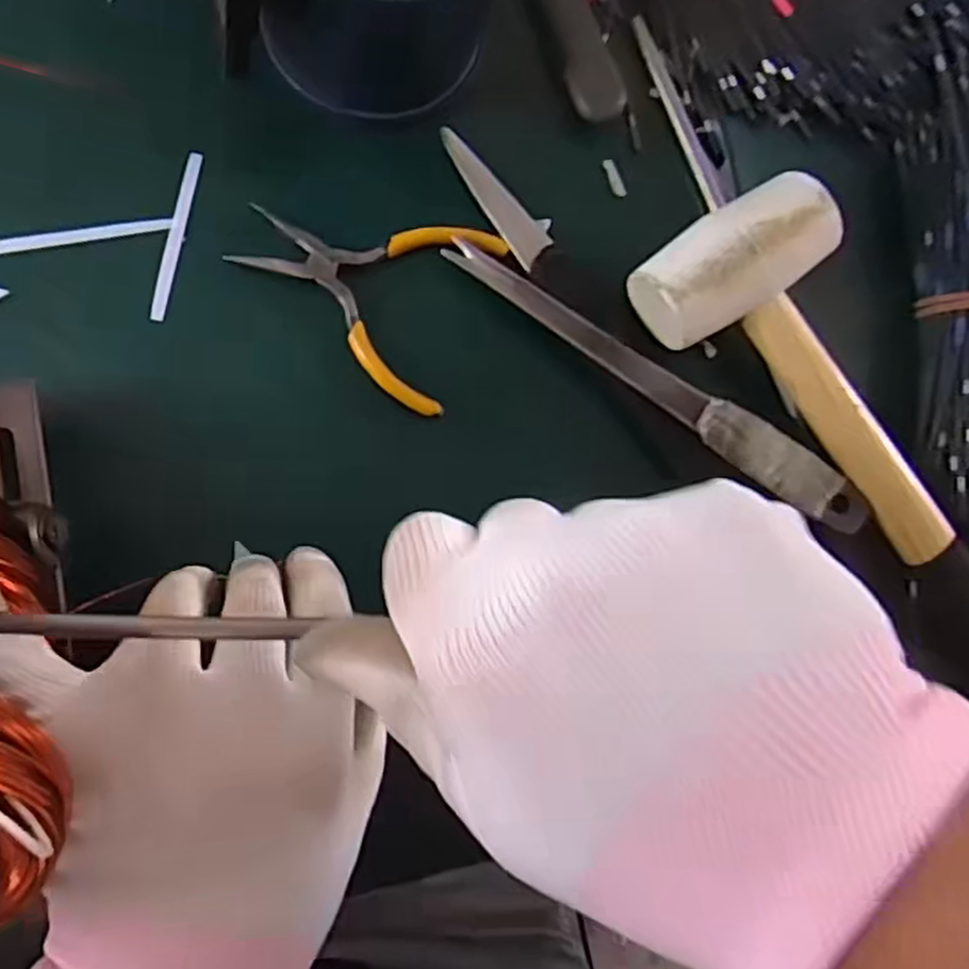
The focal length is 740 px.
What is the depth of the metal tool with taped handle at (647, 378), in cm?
32.3
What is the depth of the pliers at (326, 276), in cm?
33.1
